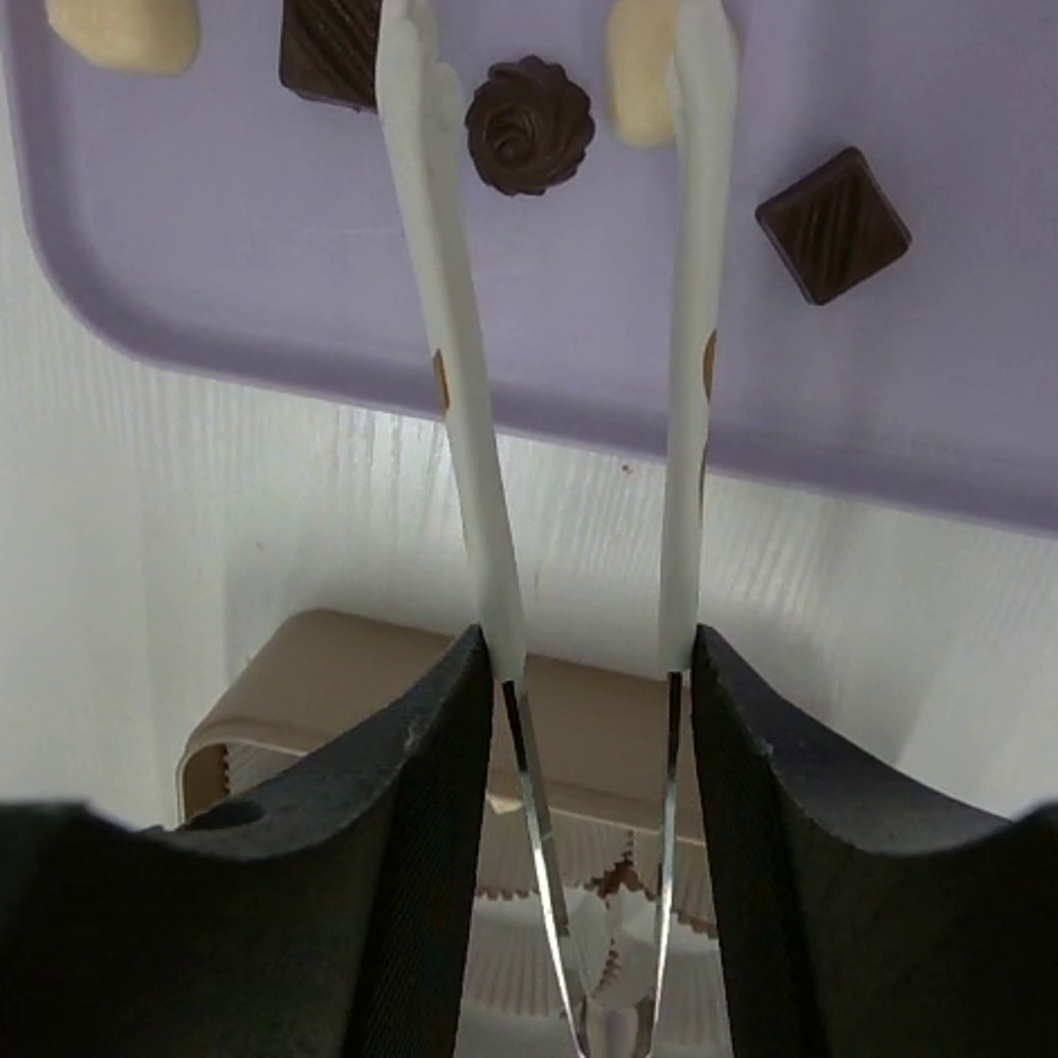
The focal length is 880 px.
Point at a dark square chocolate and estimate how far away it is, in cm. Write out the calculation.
Pixel: (836, 232)
Opposite edges: (782, 260), (884, 196)
Size in pixels = sqrt((884 - 782)^2 + (260 - 196)^2) = 120 px
Real size ≈ 2.5 cm
Depth = focal length * real size / size in pixels = 880 * 2.5 / 120 = 18.3 cm
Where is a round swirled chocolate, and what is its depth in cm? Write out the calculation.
Pixel: (531, 126)
Opposite edges: (501, 189), (556, 66)
Size in pixels = sqrt((556 - 501)^2 + (189 - 66)^2) = 135 px
Real size ≈ 3.0 cm
Depth = focal length * real size / size in pixels = 880 * 3.0 / 135 = 19.6 cm
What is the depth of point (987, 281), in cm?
20.7
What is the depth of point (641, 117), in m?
0.187
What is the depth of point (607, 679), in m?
0.264
